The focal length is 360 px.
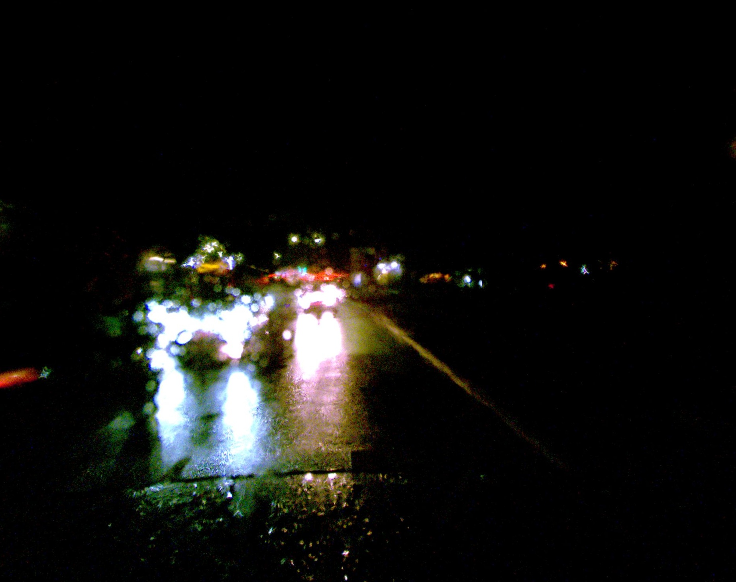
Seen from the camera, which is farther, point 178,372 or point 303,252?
point 303,252

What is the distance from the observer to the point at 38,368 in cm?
261

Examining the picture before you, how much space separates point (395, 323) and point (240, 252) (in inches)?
2598

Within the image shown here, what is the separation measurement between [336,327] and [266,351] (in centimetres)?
462

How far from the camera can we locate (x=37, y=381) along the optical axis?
8.45ft

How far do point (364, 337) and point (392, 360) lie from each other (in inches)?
131

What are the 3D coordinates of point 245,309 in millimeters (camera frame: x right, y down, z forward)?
(-3151, 467, 9177)

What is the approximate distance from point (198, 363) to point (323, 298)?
12765 mm

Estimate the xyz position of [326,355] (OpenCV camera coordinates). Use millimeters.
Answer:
(-974, 1518, 8507)

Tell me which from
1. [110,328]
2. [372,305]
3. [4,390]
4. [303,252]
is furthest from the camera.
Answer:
[303,252]

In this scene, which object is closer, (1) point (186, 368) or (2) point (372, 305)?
(1) point (186, 368)

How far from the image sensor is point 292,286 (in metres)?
76.9

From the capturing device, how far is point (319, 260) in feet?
226

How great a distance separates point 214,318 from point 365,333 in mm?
5095

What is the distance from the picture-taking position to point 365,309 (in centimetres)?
2006

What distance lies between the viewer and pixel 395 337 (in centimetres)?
1097

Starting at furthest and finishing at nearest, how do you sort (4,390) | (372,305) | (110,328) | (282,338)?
(372,305)
(282,338)
(110,328)
(4,390)

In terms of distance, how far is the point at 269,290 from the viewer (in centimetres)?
3382

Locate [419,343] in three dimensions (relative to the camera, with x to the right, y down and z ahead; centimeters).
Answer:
(125, 127, 906)

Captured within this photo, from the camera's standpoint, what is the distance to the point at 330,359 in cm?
796

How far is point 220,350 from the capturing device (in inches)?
316

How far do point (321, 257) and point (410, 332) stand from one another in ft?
201

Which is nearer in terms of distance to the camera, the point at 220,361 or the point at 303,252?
the point at 220,361
